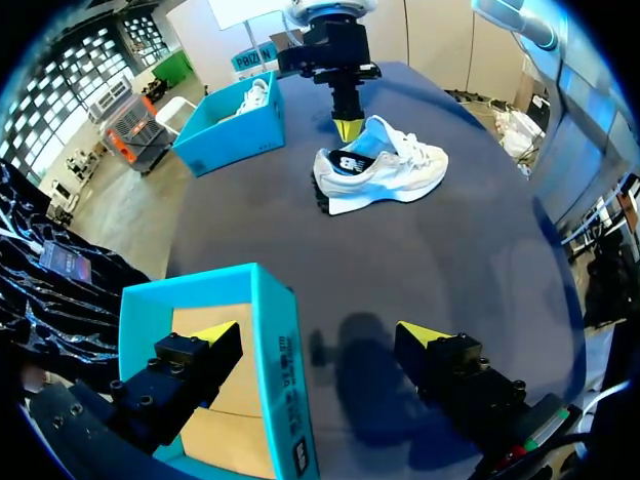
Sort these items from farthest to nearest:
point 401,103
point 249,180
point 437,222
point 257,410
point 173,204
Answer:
point 173,204 > point 401,103 > point 249,180 > point 437,222 > point 257,410

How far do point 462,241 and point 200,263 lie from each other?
0.538 m

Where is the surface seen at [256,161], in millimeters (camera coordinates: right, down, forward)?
(-172, -215, 549)

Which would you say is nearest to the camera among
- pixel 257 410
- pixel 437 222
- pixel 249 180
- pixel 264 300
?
pixel 264 300

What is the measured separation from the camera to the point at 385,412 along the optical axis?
239mm

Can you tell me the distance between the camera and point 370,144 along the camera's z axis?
37.2 cm

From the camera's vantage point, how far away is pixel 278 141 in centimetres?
54.0

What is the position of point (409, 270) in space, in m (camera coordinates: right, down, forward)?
(0.150, 0.050, 0.340)

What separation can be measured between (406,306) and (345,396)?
0.564 ft

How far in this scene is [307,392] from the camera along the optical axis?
0.277m

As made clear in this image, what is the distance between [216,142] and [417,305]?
0.599 metres

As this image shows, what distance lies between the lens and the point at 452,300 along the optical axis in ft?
0.982

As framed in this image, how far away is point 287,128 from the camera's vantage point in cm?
60.2

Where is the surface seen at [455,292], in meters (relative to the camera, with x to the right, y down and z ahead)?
(0.227, 0.087, 0.303)

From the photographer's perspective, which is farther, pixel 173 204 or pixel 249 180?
pixel 173 204

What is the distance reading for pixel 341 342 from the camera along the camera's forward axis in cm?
30.8

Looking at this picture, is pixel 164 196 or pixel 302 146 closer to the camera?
pixel 302 146

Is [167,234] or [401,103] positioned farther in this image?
[167,234]

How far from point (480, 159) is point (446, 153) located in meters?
0.102

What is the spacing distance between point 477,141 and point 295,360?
0.690 m

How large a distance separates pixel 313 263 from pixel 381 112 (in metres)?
0.515

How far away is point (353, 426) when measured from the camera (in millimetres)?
236

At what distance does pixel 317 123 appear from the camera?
1.919 ft
